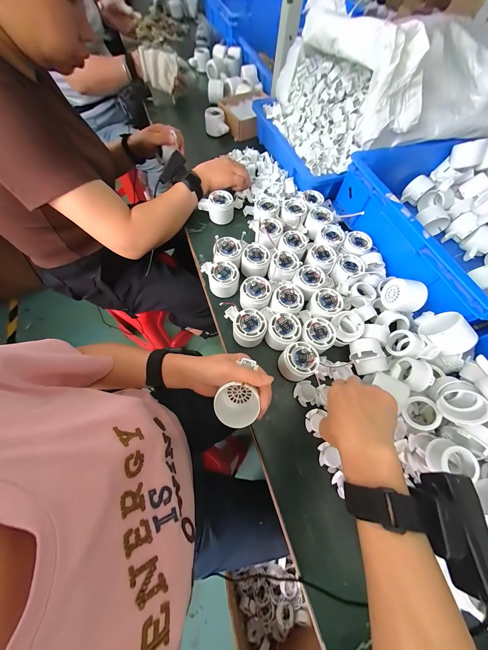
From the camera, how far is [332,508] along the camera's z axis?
0.311m

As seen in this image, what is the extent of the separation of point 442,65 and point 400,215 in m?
0.363

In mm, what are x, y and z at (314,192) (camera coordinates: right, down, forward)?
(170, -319, 520)

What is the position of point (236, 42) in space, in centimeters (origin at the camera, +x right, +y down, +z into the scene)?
(-2.9, -112.7, 86.0)

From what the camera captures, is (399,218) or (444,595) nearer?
(444,595)

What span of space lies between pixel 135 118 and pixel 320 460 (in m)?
1.320

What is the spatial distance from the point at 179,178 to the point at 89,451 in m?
0.522

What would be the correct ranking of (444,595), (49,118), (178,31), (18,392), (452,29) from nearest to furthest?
(444,595) → (18,392) → (49,118) → (452,29) → (178,31)

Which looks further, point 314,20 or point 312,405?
point 314,20

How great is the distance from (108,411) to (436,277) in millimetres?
537

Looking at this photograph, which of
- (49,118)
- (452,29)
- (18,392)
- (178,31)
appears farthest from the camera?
(178,31)

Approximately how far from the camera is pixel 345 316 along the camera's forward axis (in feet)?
1.357

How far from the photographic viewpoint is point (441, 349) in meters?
0.336

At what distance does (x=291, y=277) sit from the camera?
1.425 feet

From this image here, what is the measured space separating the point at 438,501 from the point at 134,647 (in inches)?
9.10

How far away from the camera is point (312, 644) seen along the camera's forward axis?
0.649m

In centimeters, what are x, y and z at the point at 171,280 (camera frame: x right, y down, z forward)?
(-20.7, -12.8, 61.7)

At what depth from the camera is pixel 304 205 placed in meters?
0.501

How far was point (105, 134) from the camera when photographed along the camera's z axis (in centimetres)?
92.8

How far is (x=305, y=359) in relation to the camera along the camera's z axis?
0.349 metres

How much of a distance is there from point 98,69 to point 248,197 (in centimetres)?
66.7

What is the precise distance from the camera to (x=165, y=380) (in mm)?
308

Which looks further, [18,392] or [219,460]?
[219,460]
